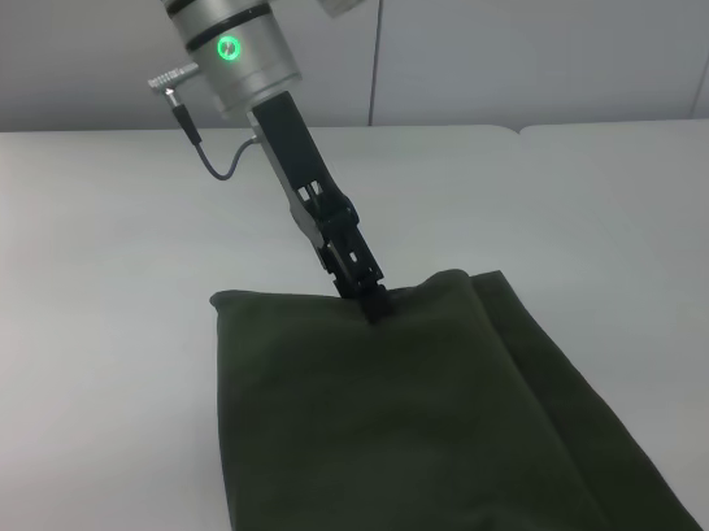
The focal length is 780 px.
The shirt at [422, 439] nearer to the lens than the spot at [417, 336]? yes
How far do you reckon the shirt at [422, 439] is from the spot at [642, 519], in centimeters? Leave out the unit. 12.3
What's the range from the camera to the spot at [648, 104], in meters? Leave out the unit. 0.921
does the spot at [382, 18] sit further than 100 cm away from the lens no
